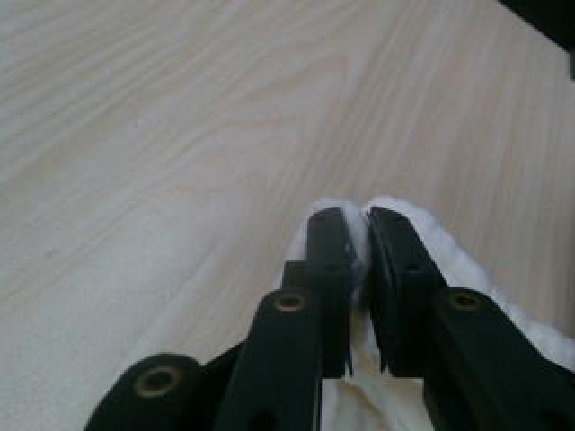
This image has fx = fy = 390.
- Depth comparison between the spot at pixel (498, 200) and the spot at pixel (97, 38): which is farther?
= spot at pixel (498, 200)
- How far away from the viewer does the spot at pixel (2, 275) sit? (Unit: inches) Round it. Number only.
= 4
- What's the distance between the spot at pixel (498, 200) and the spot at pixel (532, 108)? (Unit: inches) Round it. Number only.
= 4
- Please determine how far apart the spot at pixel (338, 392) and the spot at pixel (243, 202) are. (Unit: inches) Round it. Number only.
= 3
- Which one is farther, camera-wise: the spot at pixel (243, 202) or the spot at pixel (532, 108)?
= spot at pixel (532, 108)
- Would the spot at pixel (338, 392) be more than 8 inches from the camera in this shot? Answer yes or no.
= No
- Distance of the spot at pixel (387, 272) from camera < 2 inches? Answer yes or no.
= No
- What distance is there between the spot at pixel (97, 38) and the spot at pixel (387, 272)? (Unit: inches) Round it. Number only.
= 6
